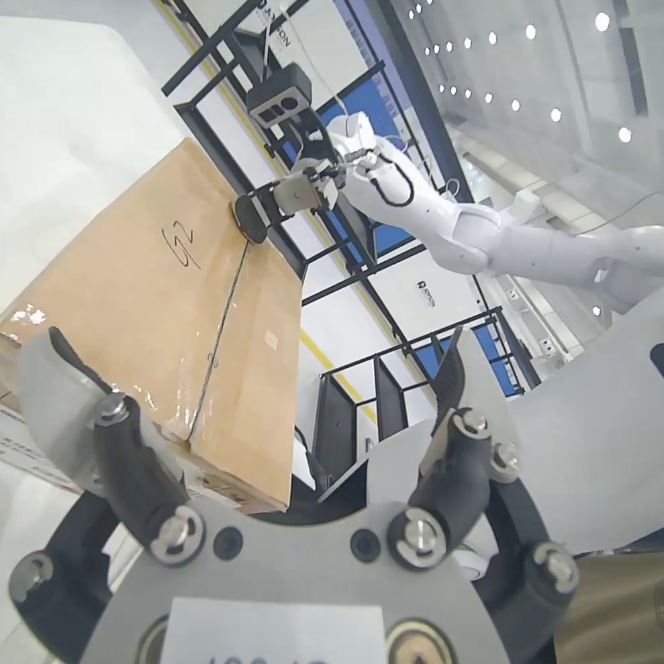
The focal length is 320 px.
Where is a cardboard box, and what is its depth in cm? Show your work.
Pixel: (184, 315)
Edges: (45, 269), (287, 504)
Size in the image = √((287 − 45)² + (504 − 269)²) = 337 px
Physical size ≈ 23.3 cm
Distance from the camera = focal length × physical size / size in the image = 320 × 23.3 / 337 = 22.1 cm
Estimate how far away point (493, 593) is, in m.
0.06
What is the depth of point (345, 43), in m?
2.41
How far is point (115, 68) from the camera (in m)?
0.55
